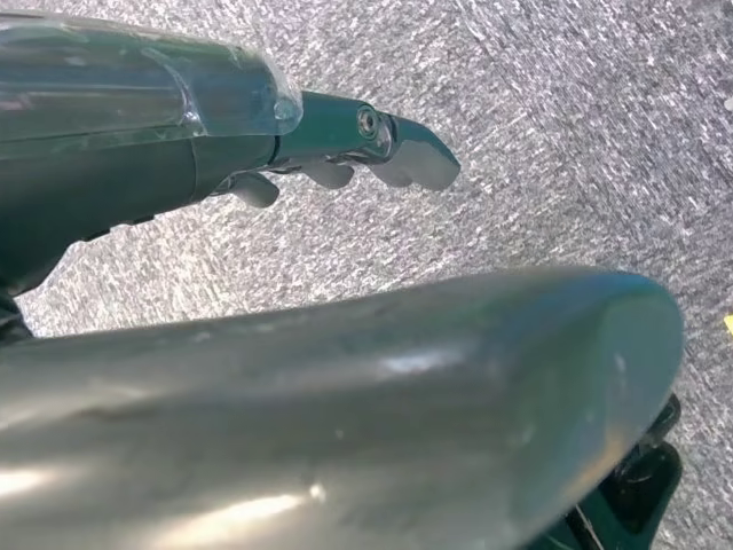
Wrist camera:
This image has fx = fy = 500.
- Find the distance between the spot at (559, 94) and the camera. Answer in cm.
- 44.1 cm
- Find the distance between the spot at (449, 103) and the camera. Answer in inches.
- 18.8 in
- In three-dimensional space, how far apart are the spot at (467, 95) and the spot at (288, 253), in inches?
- 9.7 in
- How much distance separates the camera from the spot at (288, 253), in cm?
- 55.2 cm
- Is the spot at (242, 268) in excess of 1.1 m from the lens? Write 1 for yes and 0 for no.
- 0
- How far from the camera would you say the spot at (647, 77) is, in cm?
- 41.6 cm
